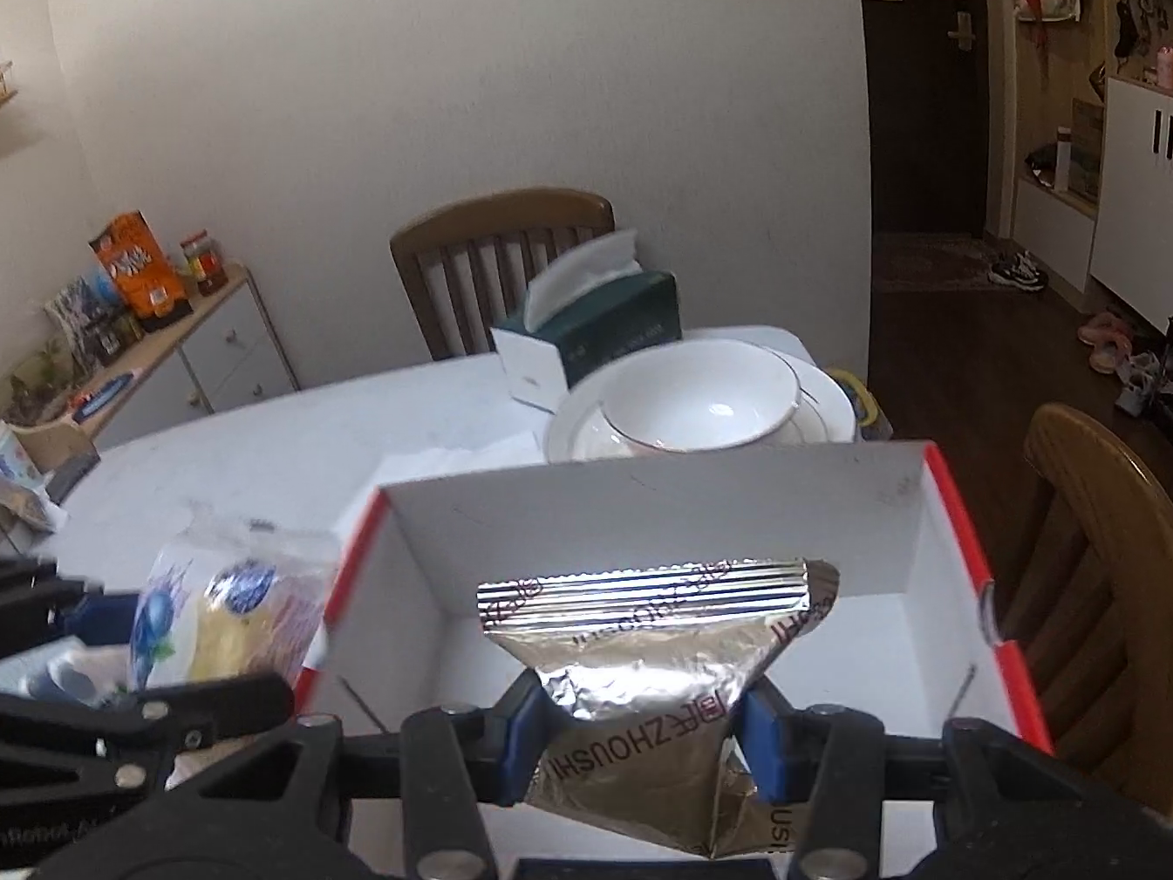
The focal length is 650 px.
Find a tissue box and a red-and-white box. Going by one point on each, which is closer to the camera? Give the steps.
Tissue box: at (632, 312), depth ~ 52.1 cm
Red-and-white box: at (909, 647), depth ~ 32.5 cm
Comparison: 32.5 < 52.1
Answer: red-and-white box
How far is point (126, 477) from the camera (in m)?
0.619
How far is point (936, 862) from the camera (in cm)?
5.4
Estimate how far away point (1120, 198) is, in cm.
154.9
